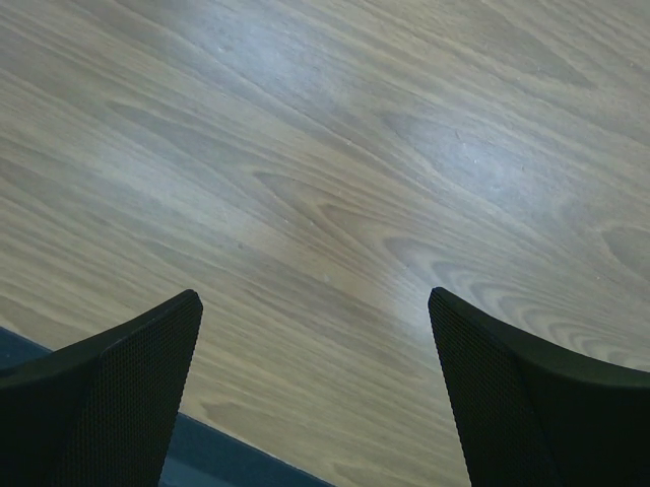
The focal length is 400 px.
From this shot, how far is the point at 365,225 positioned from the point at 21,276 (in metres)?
0.233

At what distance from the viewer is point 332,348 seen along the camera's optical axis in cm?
27.3

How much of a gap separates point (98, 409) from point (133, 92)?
0.684 feet

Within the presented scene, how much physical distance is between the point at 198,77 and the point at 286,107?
0.178 feet

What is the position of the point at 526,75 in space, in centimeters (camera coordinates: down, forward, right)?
(-9.8, 22.7, 11.4)

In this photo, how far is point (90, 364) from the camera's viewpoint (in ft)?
0.272

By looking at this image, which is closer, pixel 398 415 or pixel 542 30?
pixel 542 30

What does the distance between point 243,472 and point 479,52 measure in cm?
32.5

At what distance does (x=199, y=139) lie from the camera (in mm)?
242

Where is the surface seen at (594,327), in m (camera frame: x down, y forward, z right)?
(0.053, 0.262, 0.177)

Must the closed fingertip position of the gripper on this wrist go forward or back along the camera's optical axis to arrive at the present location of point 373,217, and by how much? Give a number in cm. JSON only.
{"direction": "forward", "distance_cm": 10.1}

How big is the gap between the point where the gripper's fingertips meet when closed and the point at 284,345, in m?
0.136

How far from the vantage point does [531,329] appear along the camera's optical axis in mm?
264

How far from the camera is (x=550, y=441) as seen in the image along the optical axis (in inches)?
2.73

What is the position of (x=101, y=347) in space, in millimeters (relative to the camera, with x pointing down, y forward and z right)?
(23, 92, -52)

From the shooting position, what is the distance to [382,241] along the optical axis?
0.832 feet

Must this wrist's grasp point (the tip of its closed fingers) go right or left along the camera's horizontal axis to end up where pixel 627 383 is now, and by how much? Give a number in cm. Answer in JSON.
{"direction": "right", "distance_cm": 5.1}

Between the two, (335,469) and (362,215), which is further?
(335,469)

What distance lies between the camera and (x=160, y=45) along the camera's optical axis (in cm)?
23.0

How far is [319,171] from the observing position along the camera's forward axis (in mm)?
244

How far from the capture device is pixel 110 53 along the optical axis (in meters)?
0.231

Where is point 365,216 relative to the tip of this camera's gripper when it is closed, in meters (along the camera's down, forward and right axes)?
(-0.038, 0.101, 0.029)

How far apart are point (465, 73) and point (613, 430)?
0.217 metres

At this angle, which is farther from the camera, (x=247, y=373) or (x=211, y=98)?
(x=247, y=373)

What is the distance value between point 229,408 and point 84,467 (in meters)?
0.221

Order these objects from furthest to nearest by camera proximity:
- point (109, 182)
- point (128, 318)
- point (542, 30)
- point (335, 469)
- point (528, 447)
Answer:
point (335, 469) → point (128, 318) → point (109, 182) → point (542, 30) → point (528, 447)

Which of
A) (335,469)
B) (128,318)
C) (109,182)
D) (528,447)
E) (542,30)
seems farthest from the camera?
(335,469)
